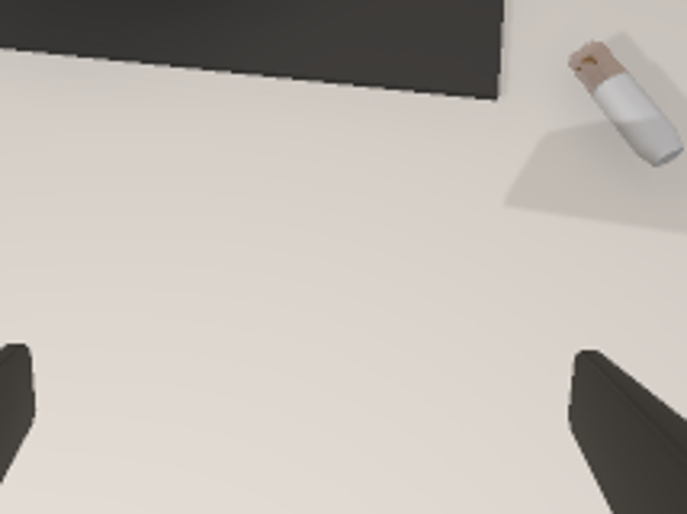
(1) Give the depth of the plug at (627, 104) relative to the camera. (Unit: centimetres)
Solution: Around 23.0 cm
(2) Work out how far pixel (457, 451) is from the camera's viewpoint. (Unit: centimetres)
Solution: Around 20.6 cm
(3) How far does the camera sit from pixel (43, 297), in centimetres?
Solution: Around 22.4 cm
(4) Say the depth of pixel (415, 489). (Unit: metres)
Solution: Around 0.203 m
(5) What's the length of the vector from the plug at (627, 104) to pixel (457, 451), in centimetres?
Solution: Around 12.0 cm
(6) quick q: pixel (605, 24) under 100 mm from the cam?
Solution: No
